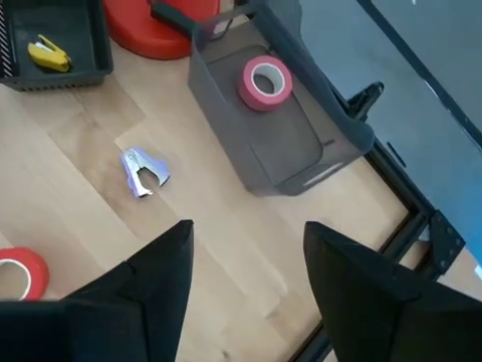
If paint floods the photo upward from the bottom, does the silver staple remover at (x=137, y=162) stay clear of it longer than the pink tape roll at (x=265, y=82)? Answer: no
If a printer prints this photo starting from its bottom edge, which of the silver staple remover at (x=137, y=162) or the pink tape roll at (x=265, y=82) gets printed first? Answer: the silver staple remover
Which of the silver staple remover at (x=137, y=162) or the pink tape roll at (x=265, y=82) would come nearer the other if slid leftward in the camera's view? Answer: the pink tape roll
Would a robot that believes the pink tape roll at (x=265, y=82) is further right than the silver staple remover at (x=137, y=162) in this view be mistaken? Answer: no
